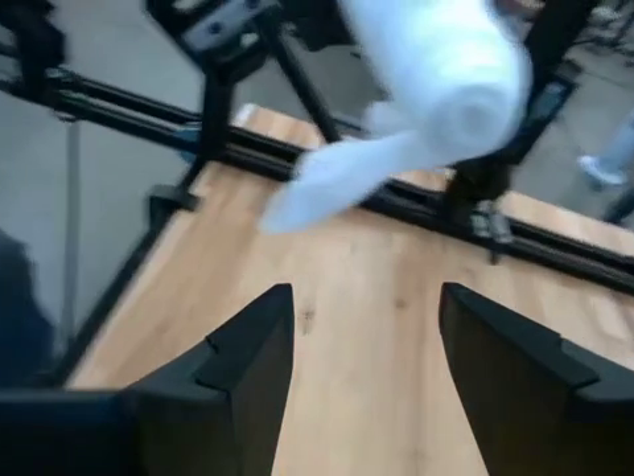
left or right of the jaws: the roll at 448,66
right
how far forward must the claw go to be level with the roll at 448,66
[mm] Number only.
8
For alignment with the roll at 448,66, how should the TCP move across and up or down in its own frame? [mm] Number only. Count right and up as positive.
17, 57
